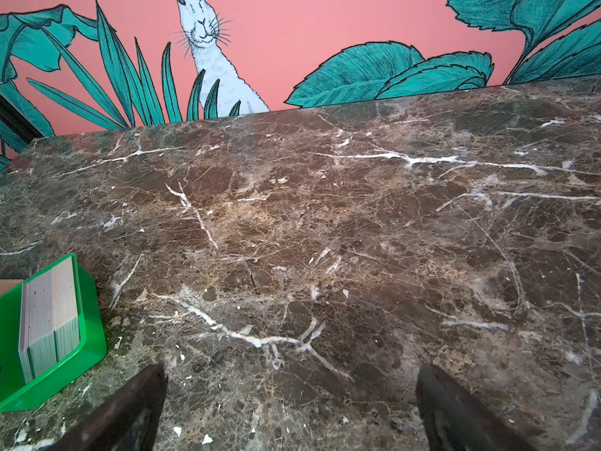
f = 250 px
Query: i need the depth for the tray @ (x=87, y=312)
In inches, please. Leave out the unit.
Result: 9.5
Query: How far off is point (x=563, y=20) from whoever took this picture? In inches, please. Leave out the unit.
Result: 14.5
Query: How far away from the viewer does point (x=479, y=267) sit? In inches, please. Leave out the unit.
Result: 9.5
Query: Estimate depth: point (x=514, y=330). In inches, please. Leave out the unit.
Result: 8.2
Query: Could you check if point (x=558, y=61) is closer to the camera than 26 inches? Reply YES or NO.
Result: YES
